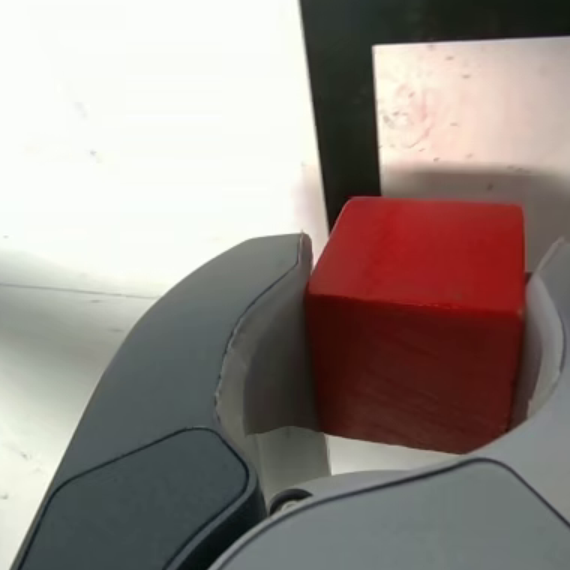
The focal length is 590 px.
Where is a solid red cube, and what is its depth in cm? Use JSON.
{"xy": [416, 287], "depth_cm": 10.7}
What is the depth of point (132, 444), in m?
0.074
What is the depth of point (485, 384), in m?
0.106
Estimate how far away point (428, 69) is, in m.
0.149
